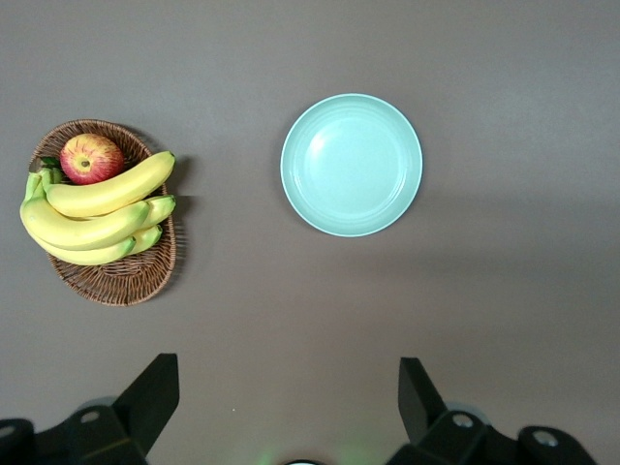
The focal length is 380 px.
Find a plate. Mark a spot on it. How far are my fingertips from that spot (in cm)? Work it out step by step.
Where the fingertips would meet: pixel (289, 378), depth ~ 16.4 cm
Plate: pixel (352, 152), depth ~ 54.2 cm
Forward = object depth - fingertip depth = 54.2 - 16.4 = 37.8 cm
Right of the fingertips ~ 6.7 cm
Down from the fingertips ~ -18.4 cm
Total distance = sqrt(forward**2 + right**2 + down**2) = sqrt(37.8**2 + 6.7**2 + (-18.4)**2) = 42.6 cm
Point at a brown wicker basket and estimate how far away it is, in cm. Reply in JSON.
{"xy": [128, 281], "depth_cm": 59.4}
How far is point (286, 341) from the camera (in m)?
0.619
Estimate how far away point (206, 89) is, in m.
0.534
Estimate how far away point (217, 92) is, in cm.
53.4
